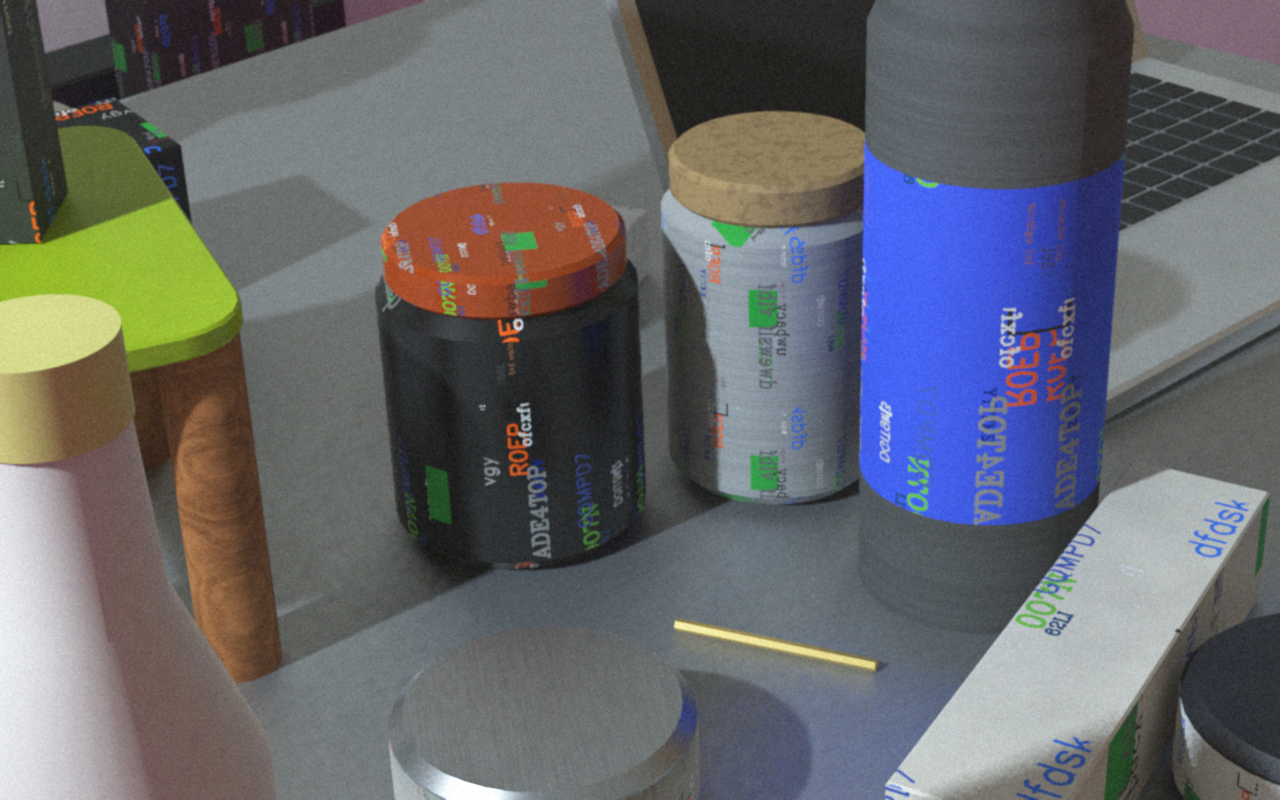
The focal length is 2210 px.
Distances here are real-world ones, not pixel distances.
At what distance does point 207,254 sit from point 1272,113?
0.57m

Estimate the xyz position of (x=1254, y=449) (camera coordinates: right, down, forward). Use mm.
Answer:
(218, 18, 787)

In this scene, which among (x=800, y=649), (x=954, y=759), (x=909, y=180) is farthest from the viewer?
(x=800, y=649)

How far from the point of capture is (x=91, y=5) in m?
2.97

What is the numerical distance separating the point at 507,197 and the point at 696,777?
8.75 inches

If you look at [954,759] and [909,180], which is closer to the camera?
[954,759]

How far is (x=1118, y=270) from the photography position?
89.3 cm

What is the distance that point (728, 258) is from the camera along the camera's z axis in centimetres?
71.7

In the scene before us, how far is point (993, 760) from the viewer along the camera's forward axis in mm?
571

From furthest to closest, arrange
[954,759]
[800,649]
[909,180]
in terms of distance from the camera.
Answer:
[800,649] → [909,180] → [954,759]

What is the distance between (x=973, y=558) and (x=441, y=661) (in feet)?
0.55

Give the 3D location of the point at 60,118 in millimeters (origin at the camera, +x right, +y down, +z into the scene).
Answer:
(-239, -116, 914)

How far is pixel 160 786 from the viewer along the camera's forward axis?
0.39 m

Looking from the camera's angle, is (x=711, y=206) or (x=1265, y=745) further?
(x=711, y=206)

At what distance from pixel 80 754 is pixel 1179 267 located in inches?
23.92

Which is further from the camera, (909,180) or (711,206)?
(711,206)

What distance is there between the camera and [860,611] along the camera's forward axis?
704 millimetres

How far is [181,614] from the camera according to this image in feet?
1.32

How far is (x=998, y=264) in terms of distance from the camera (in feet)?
2.07

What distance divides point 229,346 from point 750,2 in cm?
39.8

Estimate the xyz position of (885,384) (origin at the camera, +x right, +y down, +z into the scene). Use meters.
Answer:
(0.074, -0.005, 0.670)

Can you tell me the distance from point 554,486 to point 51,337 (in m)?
0.35

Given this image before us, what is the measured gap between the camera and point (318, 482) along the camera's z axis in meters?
0.79
